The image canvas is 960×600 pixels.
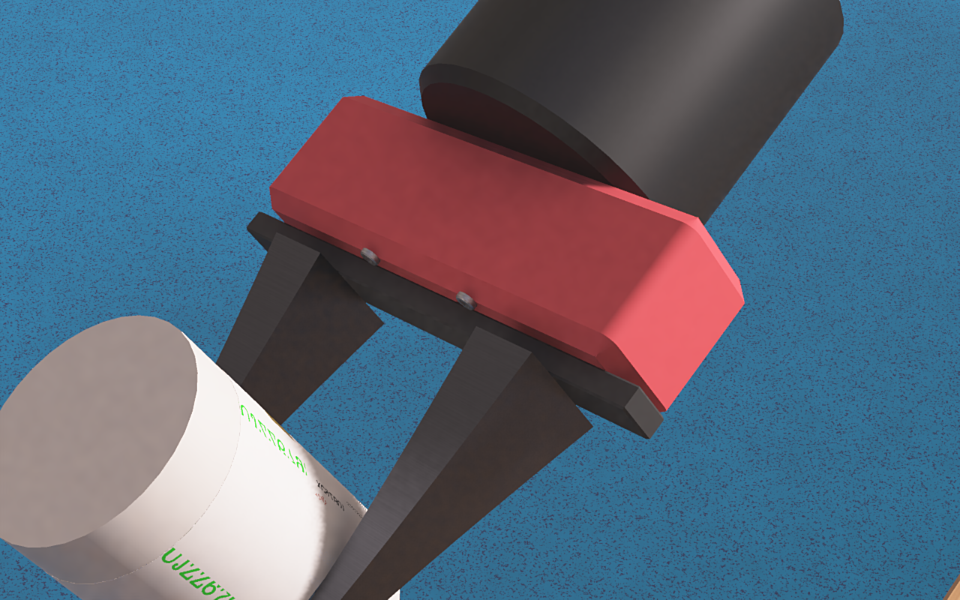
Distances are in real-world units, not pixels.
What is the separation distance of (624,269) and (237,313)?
2.092 m

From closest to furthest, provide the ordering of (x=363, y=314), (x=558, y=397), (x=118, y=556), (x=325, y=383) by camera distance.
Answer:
(x=118, y=556), (x=558, y=397), (x=363, y=314), (x=325, y=383)

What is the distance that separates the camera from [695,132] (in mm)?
422

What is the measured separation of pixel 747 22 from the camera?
1.393 feet

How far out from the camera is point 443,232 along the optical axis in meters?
0.429

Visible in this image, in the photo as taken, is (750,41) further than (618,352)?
Yes

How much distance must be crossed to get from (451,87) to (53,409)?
0.113m

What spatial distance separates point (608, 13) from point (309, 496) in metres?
0.122

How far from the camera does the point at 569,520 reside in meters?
2.183

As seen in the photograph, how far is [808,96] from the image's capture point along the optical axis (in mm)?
2975

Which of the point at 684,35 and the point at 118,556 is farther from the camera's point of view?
the point at 684,35

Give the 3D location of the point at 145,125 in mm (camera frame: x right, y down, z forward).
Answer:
(-488, -255, 2810)

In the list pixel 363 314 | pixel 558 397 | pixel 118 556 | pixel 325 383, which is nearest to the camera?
pixel 118 556

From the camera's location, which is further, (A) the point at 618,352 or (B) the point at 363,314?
(B) the point at 363,314

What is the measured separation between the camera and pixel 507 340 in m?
0.413

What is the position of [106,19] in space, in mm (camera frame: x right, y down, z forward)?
(-594, -446, 3059)

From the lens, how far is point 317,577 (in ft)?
1.314

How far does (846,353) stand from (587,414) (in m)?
0.366

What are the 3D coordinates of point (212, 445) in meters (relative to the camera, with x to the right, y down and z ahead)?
(-0.052, 0.028, 0.374)

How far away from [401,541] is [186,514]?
4.9 centimetres

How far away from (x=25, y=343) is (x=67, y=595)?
447mm

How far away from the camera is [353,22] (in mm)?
3092

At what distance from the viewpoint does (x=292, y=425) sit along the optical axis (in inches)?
90.17
